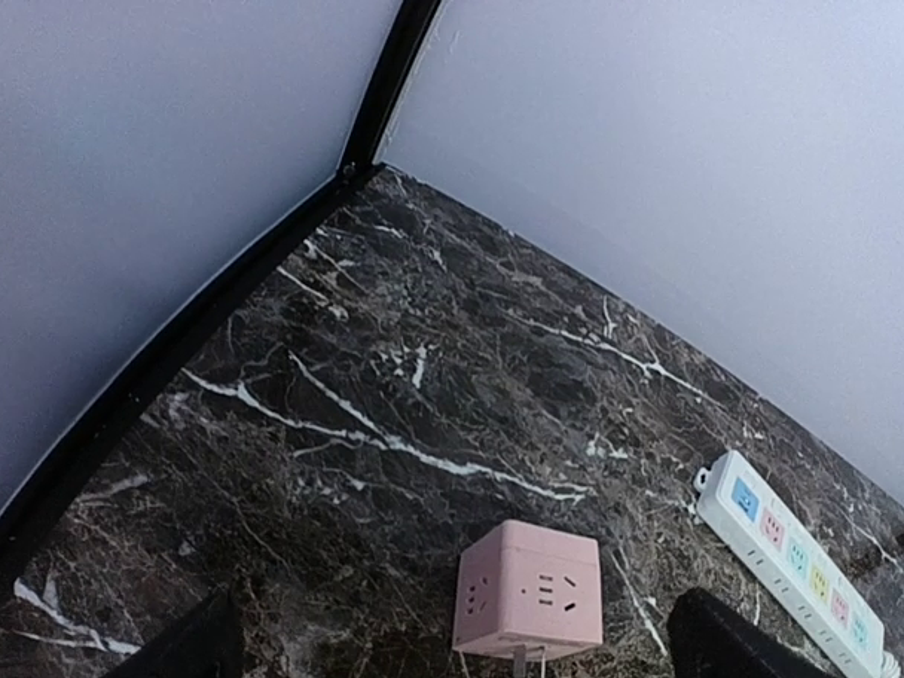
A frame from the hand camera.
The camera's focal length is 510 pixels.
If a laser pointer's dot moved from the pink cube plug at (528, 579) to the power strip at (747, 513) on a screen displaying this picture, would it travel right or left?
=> right
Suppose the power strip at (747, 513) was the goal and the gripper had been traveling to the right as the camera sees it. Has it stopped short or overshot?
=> stopped short
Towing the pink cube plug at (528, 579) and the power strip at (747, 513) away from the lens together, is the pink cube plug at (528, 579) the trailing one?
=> yes
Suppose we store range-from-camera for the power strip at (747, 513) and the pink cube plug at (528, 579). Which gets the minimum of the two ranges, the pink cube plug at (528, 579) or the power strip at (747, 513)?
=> the pink cube plug
